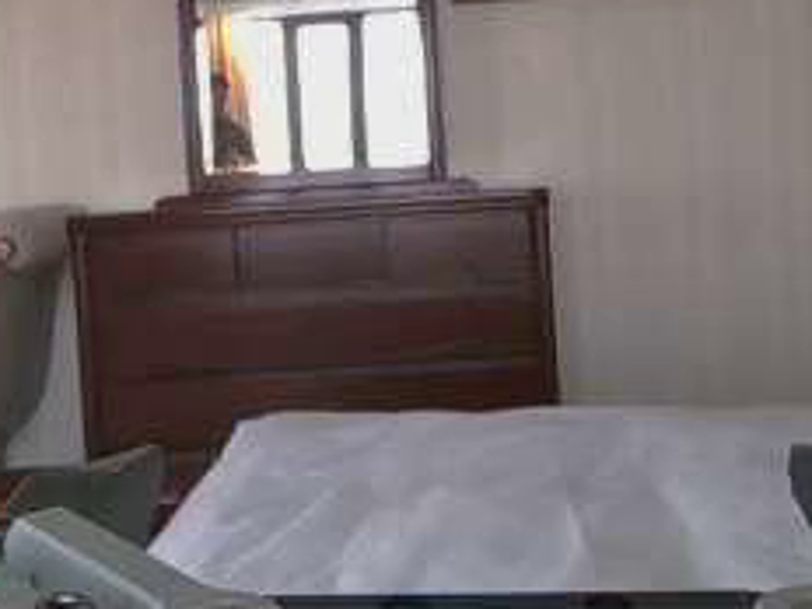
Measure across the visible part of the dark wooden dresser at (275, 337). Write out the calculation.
True span ≈ 112.9 cm
Edge pixels: (83, 352), (550, 318)
Apparent span = √((550 - 83)² + (352 - 318)²) = 468 px
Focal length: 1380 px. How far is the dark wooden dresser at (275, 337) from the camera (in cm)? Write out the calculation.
Depth = focal length · true span / apparent span = 1380 · 112.9 / 468 = 332.9 cm
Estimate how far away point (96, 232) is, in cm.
332.4
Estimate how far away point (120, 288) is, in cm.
332.2
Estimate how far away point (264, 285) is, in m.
3.31
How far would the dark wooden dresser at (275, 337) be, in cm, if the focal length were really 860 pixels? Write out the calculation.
Depth = focal length · true span / apparent span = 860 · 112.9 / 468 = 207.5 cm
